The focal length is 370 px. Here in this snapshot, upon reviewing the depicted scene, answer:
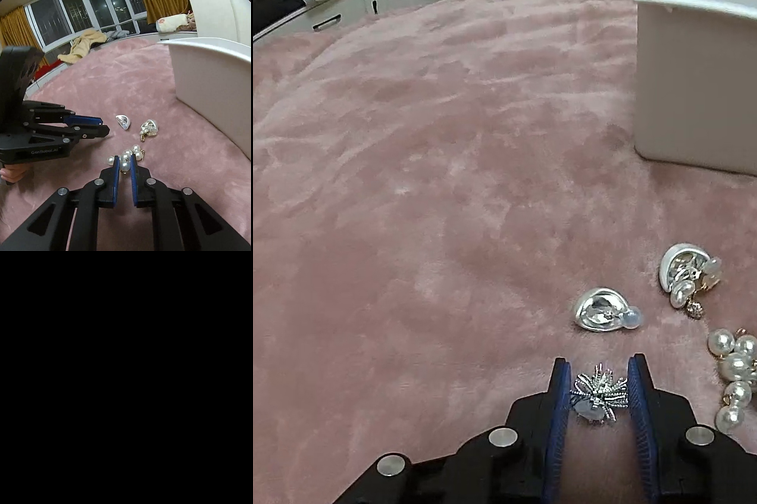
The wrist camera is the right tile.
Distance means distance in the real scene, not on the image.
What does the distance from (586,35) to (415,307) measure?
11.65 inches

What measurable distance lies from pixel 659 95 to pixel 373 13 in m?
1.467

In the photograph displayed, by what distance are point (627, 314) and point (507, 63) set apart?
245 mm

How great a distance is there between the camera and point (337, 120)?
270 mm

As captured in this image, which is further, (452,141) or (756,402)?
(452,141)

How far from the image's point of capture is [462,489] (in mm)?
62

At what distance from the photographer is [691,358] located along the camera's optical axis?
0.122 meters

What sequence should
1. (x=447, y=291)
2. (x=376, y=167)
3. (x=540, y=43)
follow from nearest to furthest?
(x=447, y=291), (x=376, y=167), (x=540, y=43)

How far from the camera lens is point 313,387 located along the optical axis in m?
0.136

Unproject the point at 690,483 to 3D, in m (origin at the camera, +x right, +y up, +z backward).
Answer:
(0.036, -0.049, -0.058)

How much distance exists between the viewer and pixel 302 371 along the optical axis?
0.141m

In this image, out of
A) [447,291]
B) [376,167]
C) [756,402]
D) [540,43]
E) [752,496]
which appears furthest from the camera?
[540,43]

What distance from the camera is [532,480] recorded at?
0.067 meters

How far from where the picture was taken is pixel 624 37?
0.290 m

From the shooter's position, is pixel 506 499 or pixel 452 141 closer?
pixel 506 499

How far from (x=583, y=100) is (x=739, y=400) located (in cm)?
20.5

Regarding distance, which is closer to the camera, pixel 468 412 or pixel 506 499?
pixel 506 499

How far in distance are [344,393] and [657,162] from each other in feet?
0.633

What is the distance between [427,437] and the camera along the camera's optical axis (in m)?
0.118

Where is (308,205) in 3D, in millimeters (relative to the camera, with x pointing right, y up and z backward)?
(-127, 31, -207)

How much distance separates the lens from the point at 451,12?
0.434m

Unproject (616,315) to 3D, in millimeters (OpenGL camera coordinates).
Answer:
(43, -25, -137)

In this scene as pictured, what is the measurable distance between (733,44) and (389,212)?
0.605 feet
